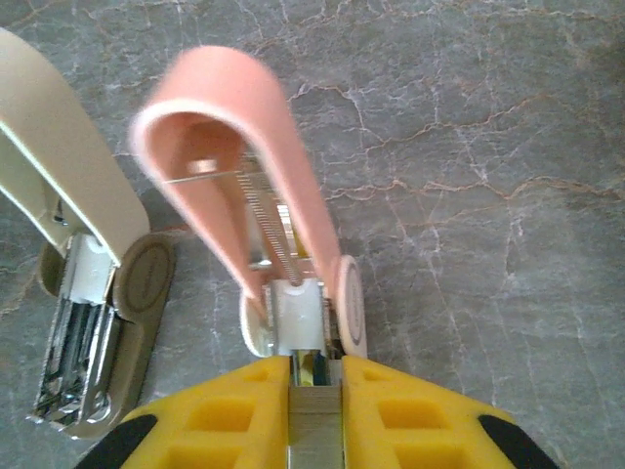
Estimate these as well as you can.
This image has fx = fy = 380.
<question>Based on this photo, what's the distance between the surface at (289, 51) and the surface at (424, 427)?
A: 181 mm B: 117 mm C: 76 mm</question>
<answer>B</answer>
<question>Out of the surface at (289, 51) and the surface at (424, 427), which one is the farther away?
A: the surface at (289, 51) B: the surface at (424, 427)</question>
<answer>A</answer>
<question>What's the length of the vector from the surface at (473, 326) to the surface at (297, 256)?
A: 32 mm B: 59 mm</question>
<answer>B</answer>
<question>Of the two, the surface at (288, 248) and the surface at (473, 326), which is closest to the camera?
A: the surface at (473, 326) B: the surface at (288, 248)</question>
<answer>B</answer>
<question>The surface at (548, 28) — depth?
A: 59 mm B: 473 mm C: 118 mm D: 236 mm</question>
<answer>C</answer>
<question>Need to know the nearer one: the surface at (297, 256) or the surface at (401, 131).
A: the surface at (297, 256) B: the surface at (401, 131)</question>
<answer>A</answer>
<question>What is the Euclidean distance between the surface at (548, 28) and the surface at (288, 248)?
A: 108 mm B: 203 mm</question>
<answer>A</answer>
